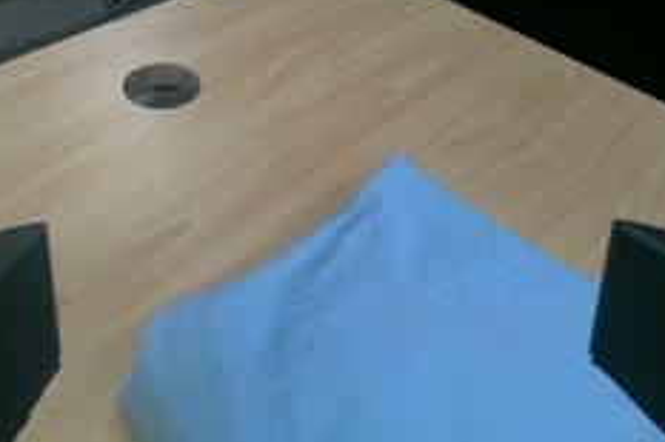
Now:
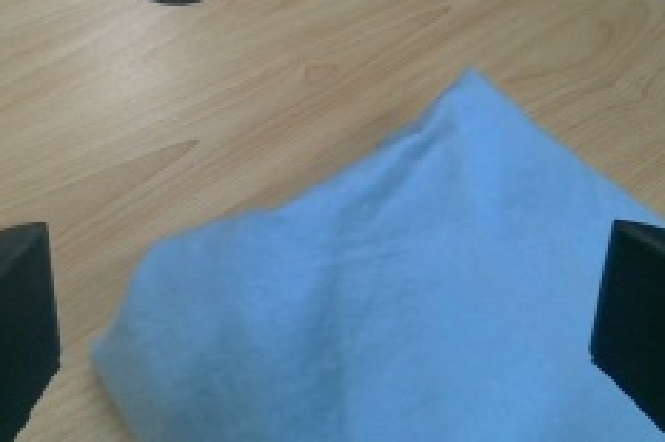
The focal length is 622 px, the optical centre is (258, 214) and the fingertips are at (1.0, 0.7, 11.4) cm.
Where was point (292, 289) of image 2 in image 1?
[252, 337]
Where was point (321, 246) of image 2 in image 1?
[273, 305]
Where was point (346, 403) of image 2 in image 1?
[294, 414]
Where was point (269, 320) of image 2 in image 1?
[238, 360]
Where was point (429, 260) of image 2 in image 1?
[359, 307]
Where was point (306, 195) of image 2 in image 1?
[263, 268]
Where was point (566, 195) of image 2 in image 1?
[473, 247]
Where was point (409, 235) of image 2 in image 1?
[343, 290]
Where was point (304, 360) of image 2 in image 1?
[264, 385]
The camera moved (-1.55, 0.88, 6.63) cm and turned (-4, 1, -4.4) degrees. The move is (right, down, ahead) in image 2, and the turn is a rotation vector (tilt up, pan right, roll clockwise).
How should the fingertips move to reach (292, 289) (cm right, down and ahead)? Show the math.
In image 1: (252, 337)
Lens distortion: small
Corrected for the turn = (252, 337) rotated by (4, -1, 4.4) degrees = (234, 291)
Shift in x = 234 - 292 = -58 px
Pixels from centre = 234 - 258 = -24 px
Depth = (focal length * move right - pixels from centre * move ahead) / shift = (622 * (-1.55) - (-24) * 6.63) / (-58) = (-964.1 - (-159.12)) / (-58) = -804.98 / (-58) = 13.9 cm
Right of the camera = (x - centre x) * depth / focal length = (292 - 258) * 13.9 / 622 = 0.8 cm
Down from the camera = (y - centre y) * depth / focal length = (289 - 214) * 13.9 / 622 = 1.7 cm
Offset = (right, down, depth) - fingertips = (0.8, 1.7, 13.9) - (1.0, 0.7, 11.4) = (-0.2, 1.0, 2.5) cm
Between the fingers? no
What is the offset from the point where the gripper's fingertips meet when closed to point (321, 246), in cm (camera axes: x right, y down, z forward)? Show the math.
In image 1: (273, 305)
Lens distortion: small
Corrected for the turn = (273, 305) rotated by (4, -1, 4.4) degrees = (257, 262)
Shift in x = 257 - 321 = -64 px
Pixels from centre = 257 - 258 = -1 px
Depth = (focal length * move right - pixels from centre * move ahead) / shift = (622 * (-1.55) - (-1) * 6.63) / (-64) = (-964.1 - (-6.63)) / (-64) = -957.47 / (-64) = 15.0 cm
Right of the camera = (x - centre x) * depth / focal length = (321 - 258) * 15.0 / 622 = 1.5 cm
Down from the camera = (y - centre y) * depth / focal length = (246 - 214) * 15.0 / 622 = 0.8 cm
Offset = (right, down, depth) - fingertips = (1.5, 0.8, 15.0) - (1.0, 0.7, 11.4) = (0.5, 0.1, 3.6) cm
Between the fingers? no
